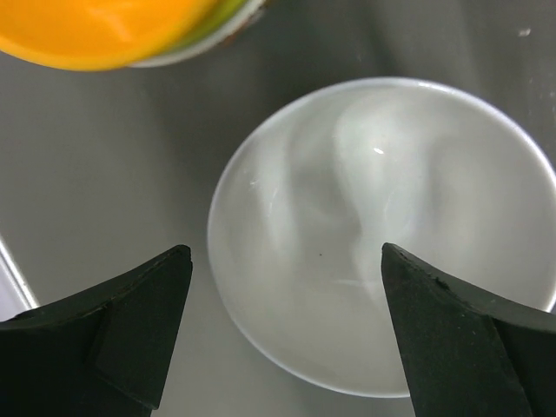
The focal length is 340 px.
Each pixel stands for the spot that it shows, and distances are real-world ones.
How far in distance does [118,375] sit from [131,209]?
0.129 metres

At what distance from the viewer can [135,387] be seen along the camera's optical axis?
9.5 cm

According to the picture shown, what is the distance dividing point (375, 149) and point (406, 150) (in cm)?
1.4

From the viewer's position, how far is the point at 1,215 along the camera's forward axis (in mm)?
217

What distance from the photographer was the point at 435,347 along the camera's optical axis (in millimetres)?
94

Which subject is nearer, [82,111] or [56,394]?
[56,394]

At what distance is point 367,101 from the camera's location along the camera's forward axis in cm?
14.9

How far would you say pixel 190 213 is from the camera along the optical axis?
0.632 ft

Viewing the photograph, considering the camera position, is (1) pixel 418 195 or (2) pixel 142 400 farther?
(1) pixel 418 195

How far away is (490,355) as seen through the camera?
0.069m

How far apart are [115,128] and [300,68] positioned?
105mm

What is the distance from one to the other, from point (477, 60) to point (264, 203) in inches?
4.50

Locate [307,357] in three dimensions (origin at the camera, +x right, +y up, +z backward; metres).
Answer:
(0.010, -0.061, -0.140)

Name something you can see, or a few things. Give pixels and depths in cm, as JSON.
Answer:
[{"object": "orange bowl", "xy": [95, 30], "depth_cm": 8.8}, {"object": "white bowl", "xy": [382, 234], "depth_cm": 17.6}]

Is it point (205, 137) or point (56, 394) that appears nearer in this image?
point (56, 394)

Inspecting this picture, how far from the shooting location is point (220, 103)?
6.71 inches

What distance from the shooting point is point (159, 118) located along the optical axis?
0.178m

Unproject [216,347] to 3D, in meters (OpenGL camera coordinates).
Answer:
(-0.043, -0.090, -0.220)
